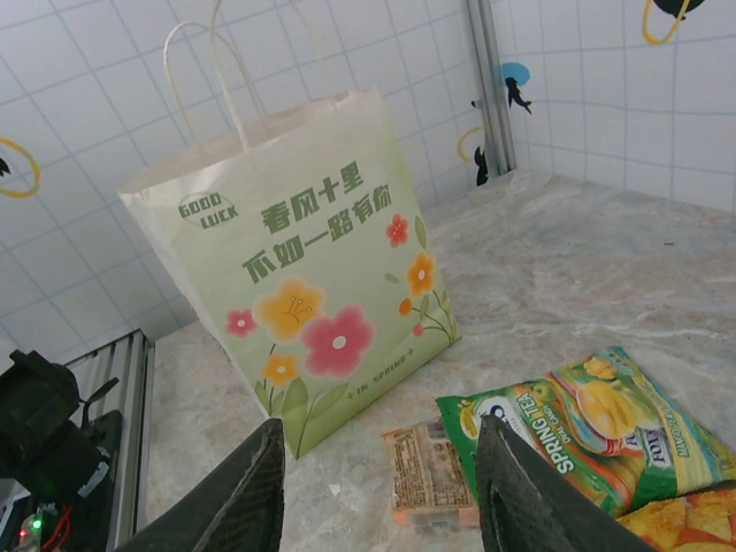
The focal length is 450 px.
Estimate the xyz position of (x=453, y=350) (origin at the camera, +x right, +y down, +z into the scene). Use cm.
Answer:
(8.4, 7.6, 46.6)

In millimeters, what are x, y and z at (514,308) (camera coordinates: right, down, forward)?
(156, 35, 494)

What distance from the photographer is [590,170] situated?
0.72 m

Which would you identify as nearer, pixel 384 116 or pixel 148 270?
pixel 384 116

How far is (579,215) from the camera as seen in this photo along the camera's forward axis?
623mm

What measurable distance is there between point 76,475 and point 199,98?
51.0 cm

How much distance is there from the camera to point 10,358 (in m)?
0.40

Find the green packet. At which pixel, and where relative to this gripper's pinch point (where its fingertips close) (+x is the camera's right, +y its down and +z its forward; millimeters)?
(541, 431), offset (119, 76, 225)

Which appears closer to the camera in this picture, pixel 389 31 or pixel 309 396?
pixel 309 396

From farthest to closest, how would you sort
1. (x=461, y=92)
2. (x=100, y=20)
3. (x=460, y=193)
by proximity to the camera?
(x=460, y=193)
(x=461, y=92)
(x=100, y=20)

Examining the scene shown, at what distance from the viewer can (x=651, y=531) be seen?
25.7 centimetres

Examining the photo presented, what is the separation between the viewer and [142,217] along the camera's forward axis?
0.30 metres

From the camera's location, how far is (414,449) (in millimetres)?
346

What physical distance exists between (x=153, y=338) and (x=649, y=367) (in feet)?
2.34

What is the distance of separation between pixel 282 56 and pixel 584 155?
1.638 ft

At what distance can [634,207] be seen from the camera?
59.5 centimetres

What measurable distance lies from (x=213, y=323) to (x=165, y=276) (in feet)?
1.50

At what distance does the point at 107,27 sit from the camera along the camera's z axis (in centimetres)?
58.7
